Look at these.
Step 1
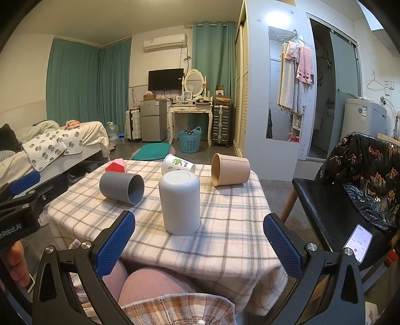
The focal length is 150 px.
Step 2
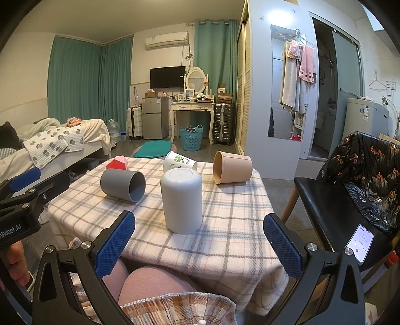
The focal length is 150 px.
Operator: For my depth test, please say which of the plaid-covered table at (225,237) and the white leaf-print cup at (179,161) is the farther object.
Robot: the white leaf-print cup
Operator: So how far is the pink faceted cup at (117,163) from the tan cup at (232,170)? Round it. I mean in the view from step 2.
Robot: 32 cm
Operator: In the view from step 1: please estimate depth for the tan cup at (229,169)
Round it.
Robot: 38 cm
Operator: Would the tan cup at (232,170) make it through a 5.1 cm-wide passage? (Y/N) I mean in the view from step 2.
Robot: N
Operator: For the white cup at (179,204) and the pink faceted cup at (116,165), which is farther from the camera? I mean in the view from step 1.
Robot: the pink faceted cup
